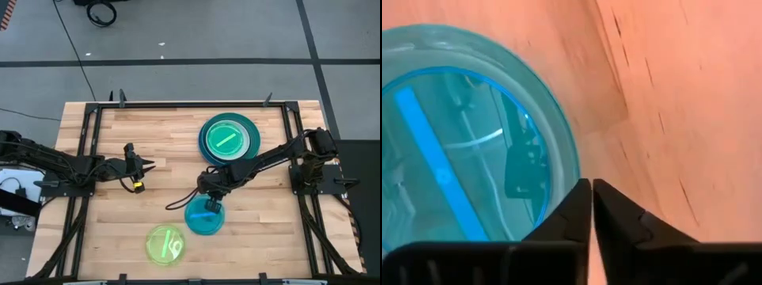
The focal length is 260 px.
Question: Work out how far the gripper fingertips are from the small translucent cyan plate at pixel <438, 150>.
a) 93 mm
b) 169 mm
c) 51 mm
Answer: a)

